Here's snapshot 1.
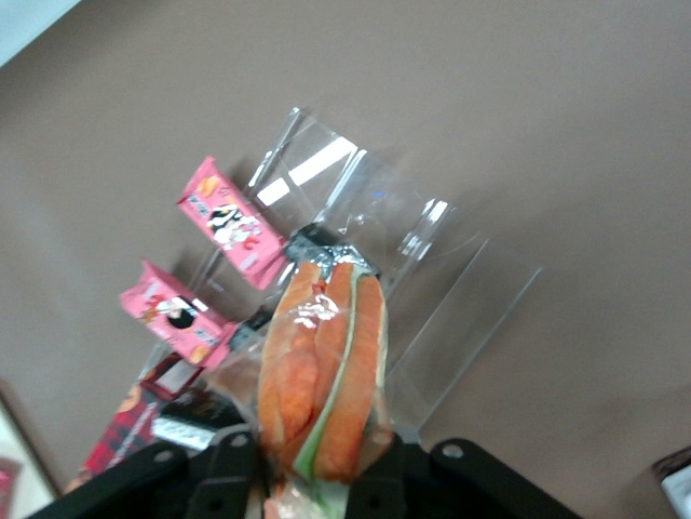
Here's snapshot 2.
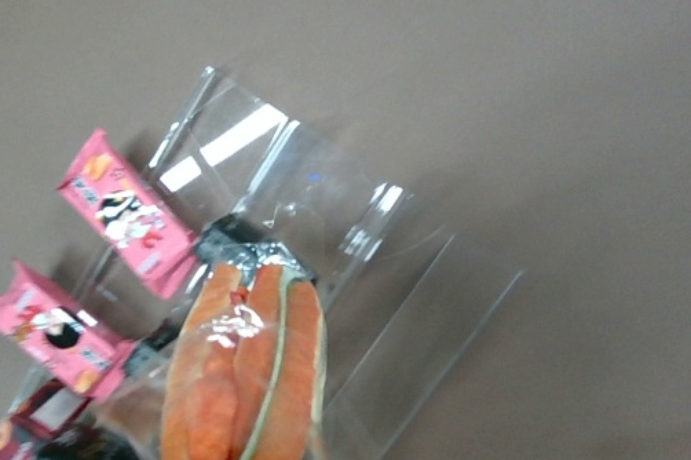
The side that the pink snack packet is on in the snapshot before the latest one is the left.
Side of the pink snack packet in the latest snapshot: left.
